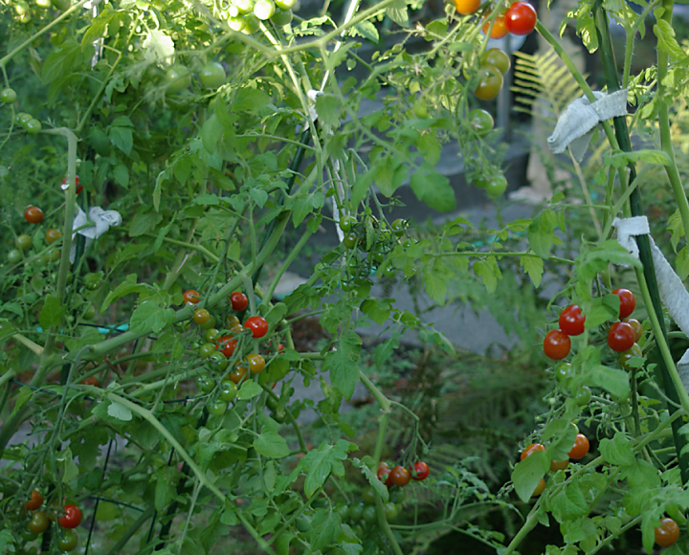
Could you tell me how far apart the green leaf at column 344, row 364 and the white plant tie at column 585, row 122 really are? Answer: About 0.349 metres.
The green leaf at column 344, row 364 — how long is it? Answer: About 0.068 metres.
will need to grip the cluster of cherry tomatoes at column 227, row 347, how wide is it Answer: About 0.090 metres.
Range to the green leaf at column 344, row 364? Answer: About 0.987 metres.
